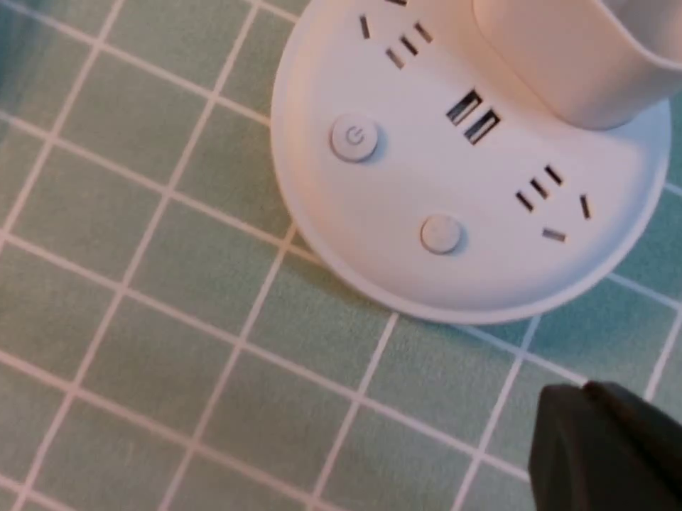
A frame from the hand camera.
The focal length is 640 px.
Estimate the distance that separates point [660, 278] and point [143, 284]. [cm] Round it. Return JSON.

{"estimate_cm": 19}

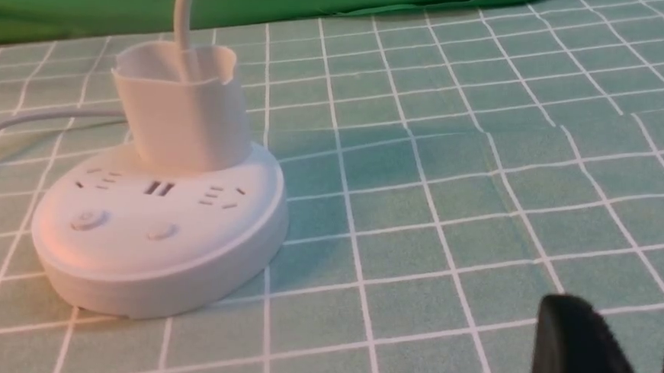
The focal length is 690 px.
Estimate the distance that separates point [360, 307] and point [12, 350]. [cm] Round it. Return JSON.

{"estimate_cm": 16}

